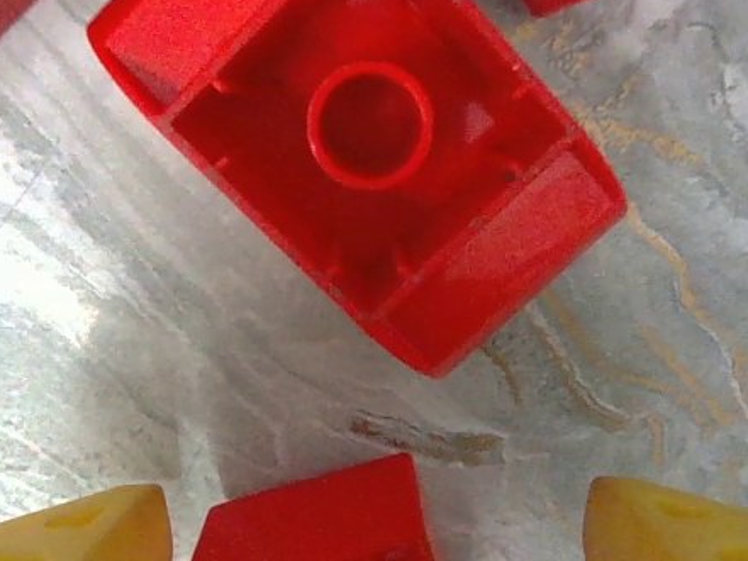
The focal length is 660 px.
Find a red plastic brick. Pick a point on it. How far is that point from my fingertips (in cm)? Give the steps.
Where the fingertips would meet: pixel (379, 514), depth ~ 9.3 cm
Red plastic brick: pixel (292, 38), depth ~ 7.2 cm
Ahead = object depth - fingertip depth = 7.2 - 9.3 = -2.1 cm
Right of the fingertips ~ -1.0 cm
Down from the fingertips ~ -6.0 cm
Total distance = sqrt(ahead**2 + right**2 + down**2) = sqrt((-2.1)**2 + (-1.0)**2 + (-6.0)**2) = 6.4 cm
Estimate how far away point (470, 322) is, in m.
0.077
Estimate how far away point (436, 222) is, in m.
0.075
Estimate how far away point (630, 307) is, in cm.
9.8
